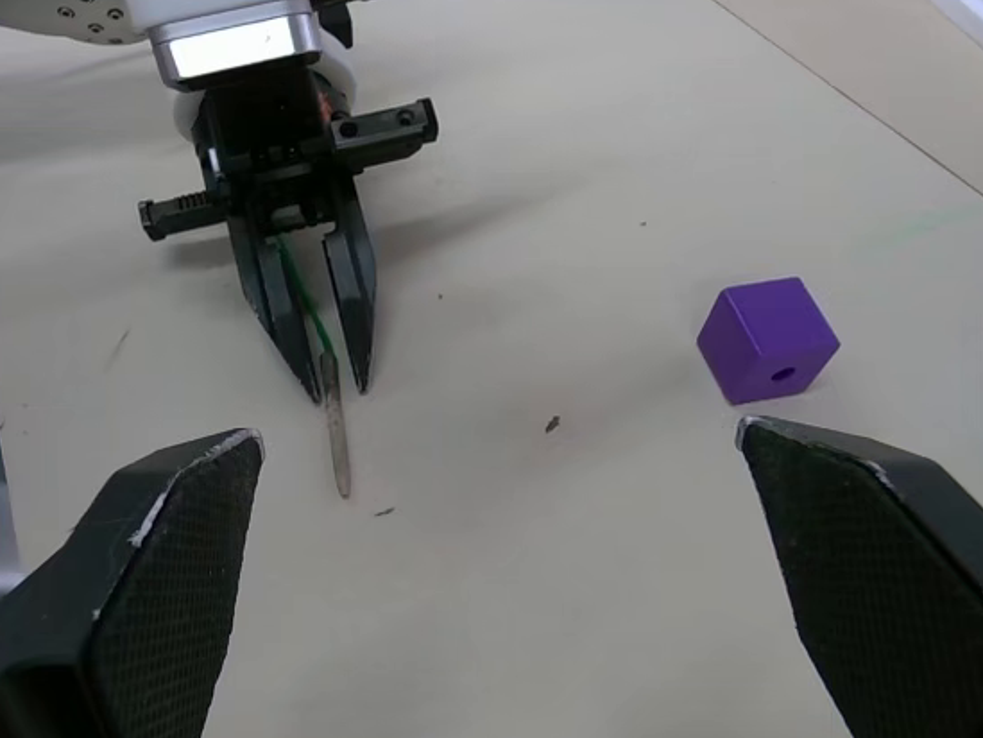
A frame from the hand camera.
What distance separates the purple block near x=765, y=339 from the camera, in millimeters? 215 millimeters
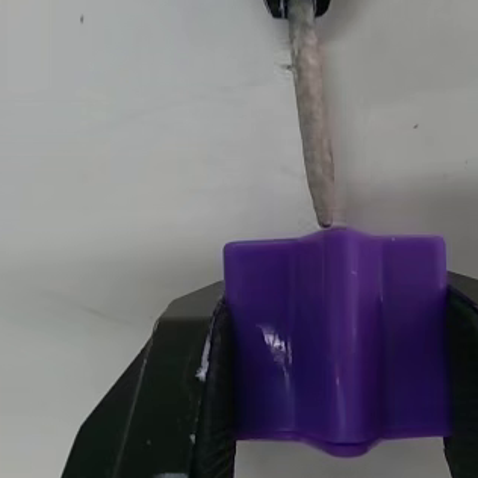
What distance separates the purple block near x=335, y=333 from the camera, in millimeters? 76 millimeters
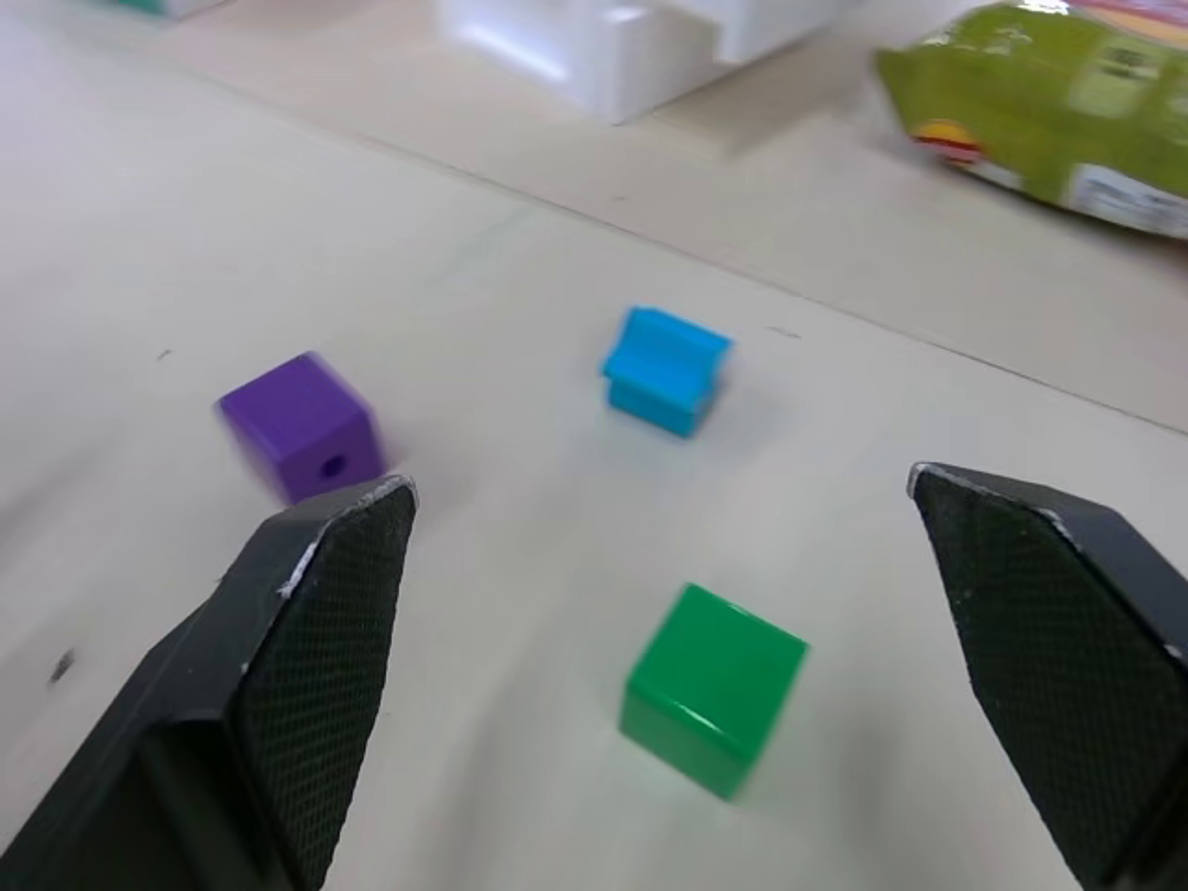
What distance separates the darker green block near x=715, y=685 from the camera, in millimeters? 142 millimeters
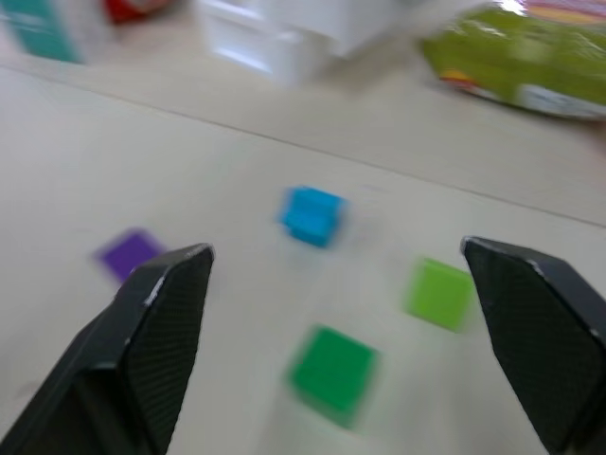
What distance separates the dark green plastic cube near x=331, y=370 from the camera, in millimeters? 148 millimeters
